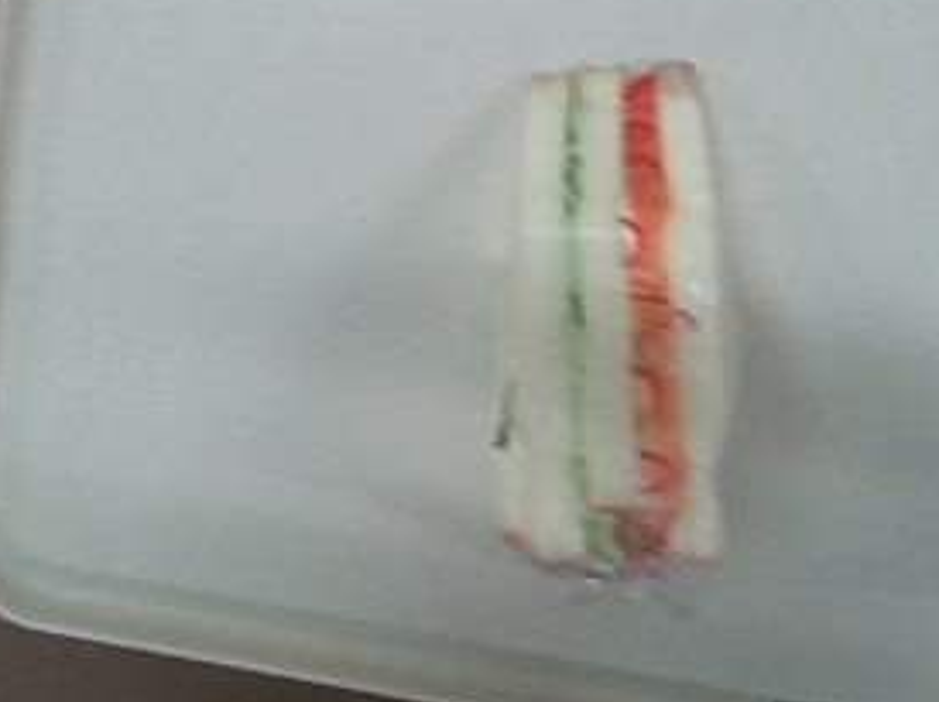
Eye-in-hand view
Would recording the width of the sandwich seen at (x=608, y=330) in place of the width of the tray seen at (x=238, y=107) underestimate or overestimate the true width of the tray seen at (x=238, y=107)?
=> Underestimate
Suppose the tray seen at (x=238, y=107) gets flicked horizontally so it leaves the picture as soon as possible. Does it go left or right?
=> Left
